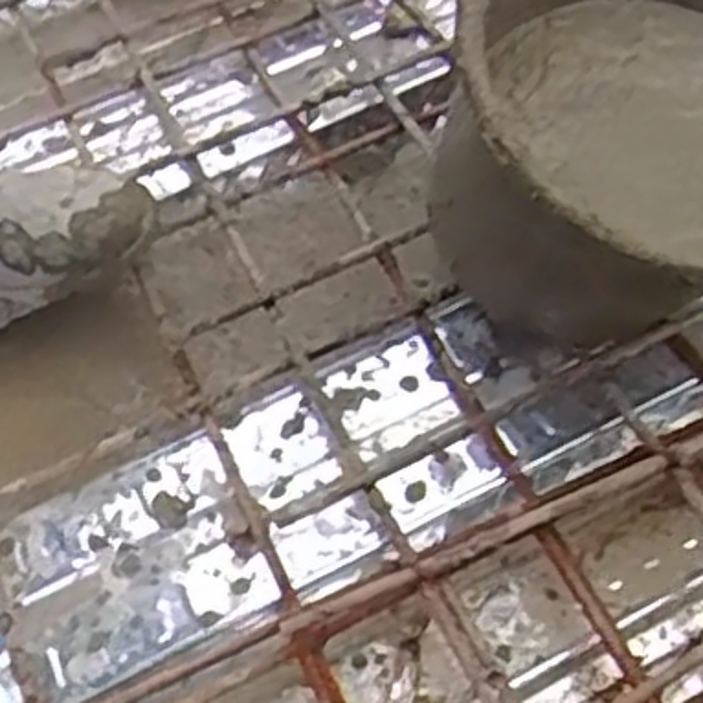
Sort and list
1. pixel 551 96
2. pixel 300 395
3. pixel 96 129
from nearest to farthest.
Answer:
pixel 551 96 → pixel 300 395 → pixel 96 129

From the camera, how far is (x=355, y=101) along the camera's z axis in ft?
2.856

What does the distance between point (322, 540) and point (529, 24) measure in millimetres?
329

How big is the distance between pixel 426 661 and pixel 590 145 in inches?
12.40

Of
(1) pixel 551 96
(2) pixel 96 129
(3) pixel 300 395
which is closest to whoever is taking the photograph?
(1) pixel 551 96

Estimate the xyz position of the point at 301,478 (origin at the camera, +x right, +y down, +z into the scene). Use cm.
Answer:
(-3.0, 7.8, 70.1)

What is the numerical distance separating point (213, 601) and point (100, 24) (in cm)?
49.7

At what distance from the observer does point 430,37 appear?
88.9 cm

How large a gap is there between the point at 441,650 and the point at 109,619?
0.640 ft

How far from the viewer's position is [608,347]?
2.165 feet

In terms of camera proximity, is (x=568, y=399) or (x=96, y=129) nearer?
(x=568, y=399)

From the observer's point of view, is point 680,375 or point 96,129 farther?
point 96,129

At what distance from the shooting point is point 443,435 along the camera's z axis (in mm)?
665

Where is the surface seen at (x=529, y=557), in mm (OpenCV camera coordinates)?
(109, 126, 693)

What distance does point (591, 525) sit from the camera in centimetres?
70.7

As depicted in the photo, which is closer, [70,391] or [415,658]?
[415,658]

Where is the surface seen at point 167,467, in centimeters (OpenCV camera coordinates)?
(-11.3, 7.2, 71.0)

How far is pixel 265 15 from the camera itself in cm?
102.6

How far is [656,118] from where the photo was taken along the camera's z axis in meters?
0.631

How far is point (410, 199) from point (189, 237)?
0.170 m

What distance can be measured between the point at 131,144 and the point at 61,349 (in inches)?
6.90

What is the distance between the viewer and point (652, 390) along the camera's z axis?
697 millimetres

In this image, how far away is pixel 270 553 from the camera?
2.181 feet
